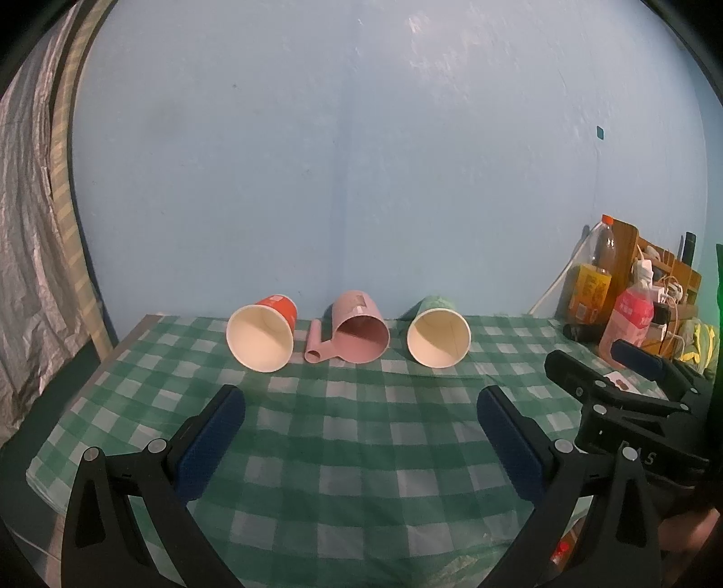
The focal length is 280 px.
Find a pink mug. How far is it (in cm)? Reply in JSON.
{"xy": [360, 334], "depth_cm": 41.1}
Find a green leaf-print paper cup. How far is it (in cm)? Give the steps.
Location: (438, 335)
Edge pixels: (412, 321), (468, 348)
Size in the image = √((468 − 412)² + (348 − 321)²) = 62 px
Physical size ≈ 8.7 cm
Distance = focal length × physical size / size in the image = 280 × 8.7 / 62 = 39.3 cm
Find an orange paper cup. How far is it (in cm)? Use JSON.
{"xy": [260, 331], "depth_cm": 35.5}
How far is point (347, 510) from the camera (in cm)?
18.2
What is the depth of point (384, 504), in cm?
18.9
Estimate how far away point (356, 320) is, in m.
0.422
